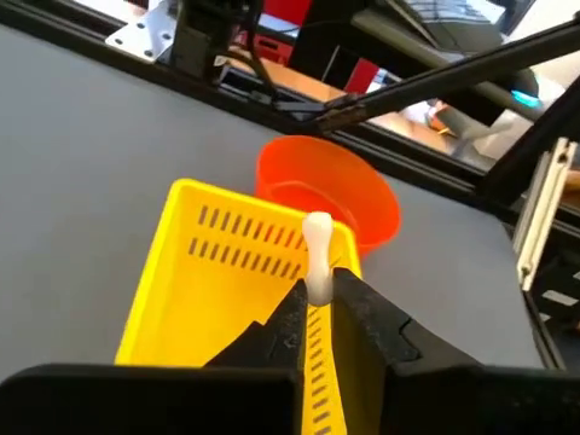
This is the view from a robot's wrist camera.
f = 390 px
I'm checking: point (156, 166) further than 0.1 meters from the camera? yes
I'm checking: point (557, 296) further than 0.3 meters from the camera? yes
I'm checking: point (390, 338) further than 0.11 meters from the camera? no
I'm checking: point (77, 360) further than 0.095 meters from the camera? yes
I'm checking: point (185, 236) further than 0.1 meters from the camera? yes
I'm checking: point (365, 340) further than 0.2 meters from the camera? no
